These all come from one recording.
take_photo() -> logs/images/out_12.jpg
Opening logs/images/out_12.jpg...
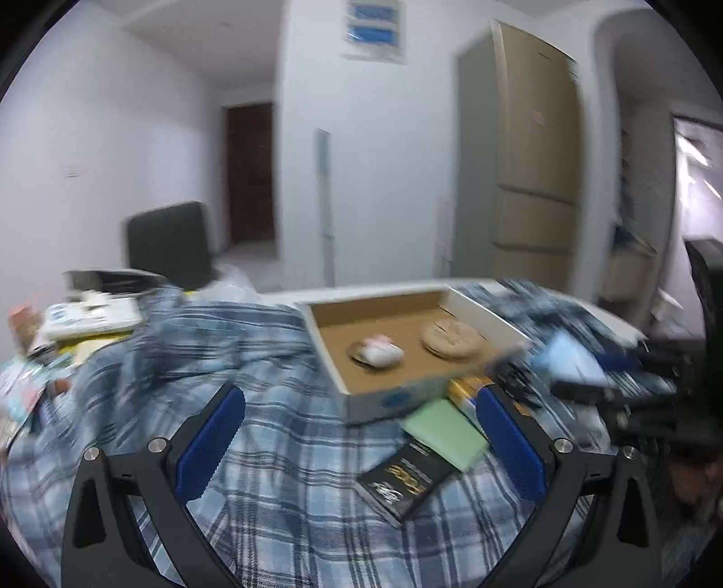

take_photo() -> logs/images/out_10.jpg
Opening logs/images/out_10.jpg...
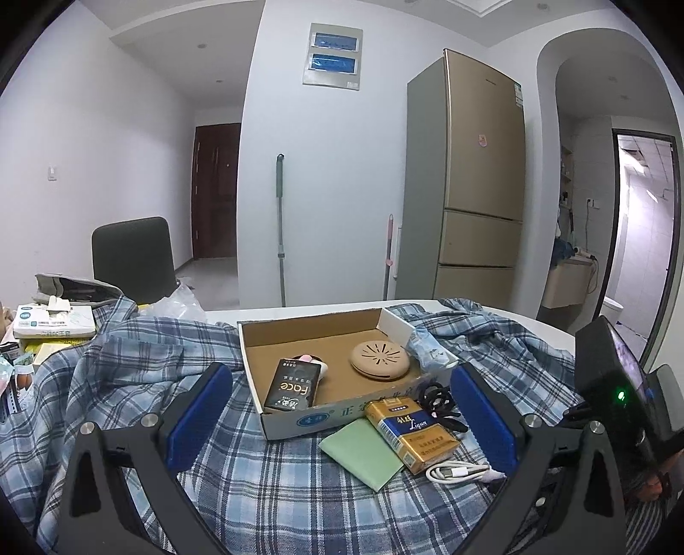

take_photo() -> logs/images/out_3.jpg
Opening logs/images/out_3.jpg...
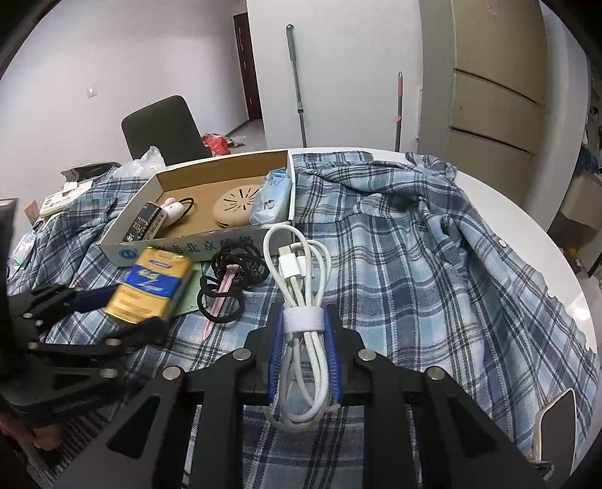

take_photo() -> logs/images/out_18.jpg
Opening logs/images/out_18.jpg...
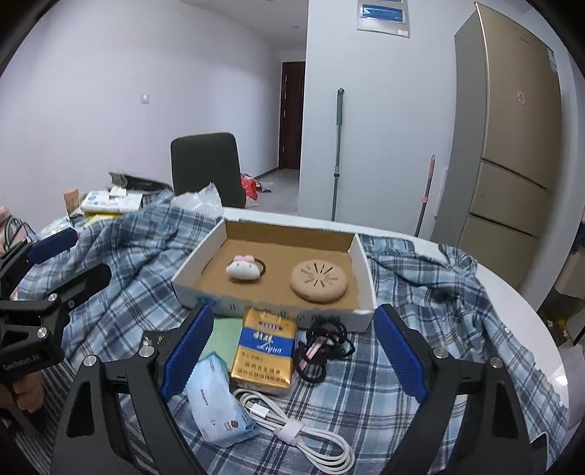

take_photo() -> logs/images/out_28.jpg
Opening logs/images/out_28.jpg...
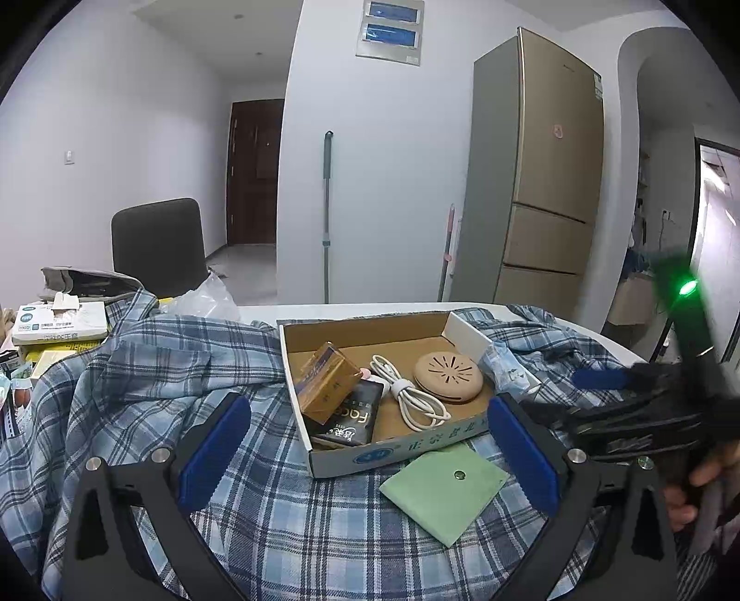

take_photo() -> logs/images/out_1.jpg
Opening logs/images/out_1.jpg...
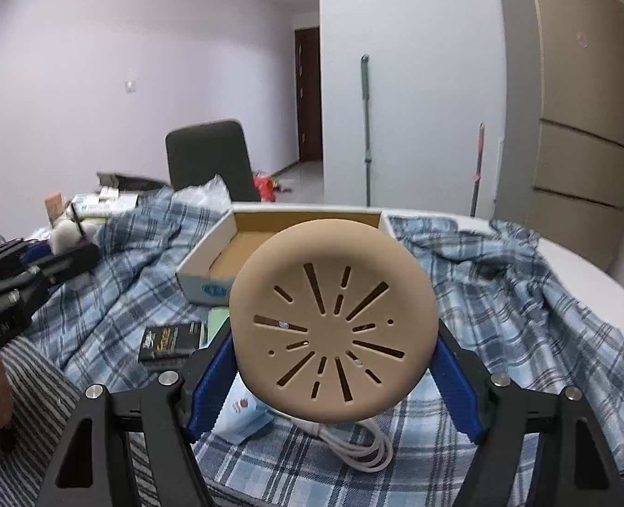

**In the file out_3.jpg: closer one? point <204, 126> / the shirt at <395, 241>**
shirt at <395, 241>

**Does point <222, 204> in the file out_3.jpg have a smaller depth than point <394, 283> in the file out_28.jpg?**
Yes

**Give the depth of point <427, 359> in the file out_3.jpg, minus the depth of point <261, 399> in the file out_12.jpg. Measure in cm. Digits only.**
-12

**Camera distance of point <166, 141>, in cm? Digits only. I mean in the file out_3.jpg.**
90

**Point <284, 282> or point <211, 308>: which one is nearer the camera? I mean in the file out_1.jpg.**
point <284, 282>

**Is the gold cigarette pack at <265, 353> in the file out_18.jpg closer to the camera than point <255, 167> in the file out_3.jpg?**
Yes

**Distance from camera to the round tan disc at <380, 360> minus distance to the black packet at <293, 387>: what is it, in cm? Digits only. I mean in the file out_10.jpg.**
9

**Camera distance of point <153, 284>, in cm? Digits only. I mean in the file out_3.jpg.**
17

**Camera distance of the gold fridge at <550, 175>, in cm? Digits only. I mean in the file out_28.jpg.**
87

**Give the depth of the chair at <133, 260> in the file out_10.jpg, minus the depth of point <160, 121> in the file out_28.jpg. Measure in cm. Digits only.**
-72

